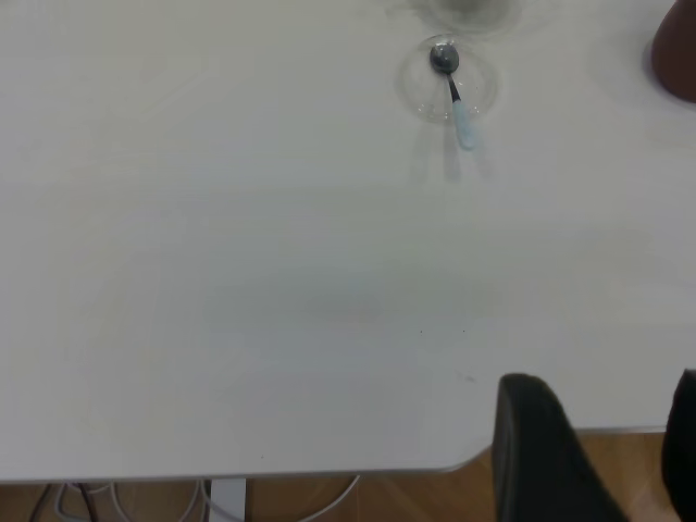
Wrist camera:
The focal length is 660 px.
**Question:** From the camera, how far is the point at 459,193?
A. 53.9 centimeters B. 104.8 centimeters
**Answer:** A

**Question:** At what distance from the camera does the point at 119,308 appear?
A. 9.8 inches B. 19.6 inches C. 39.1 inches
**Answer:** B

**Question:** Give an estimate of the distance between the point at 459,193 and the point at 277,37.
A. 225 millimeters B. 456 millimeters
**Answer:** A

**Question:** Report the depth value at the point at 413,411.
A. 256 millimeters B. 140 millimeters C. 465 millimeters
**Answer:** C

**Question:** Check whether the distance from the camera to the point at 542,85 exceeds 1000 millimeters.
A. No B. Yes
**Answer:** A

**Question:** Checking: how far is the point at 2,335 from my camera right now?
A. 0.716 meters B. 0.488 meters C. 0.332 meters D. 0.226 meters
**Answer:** B

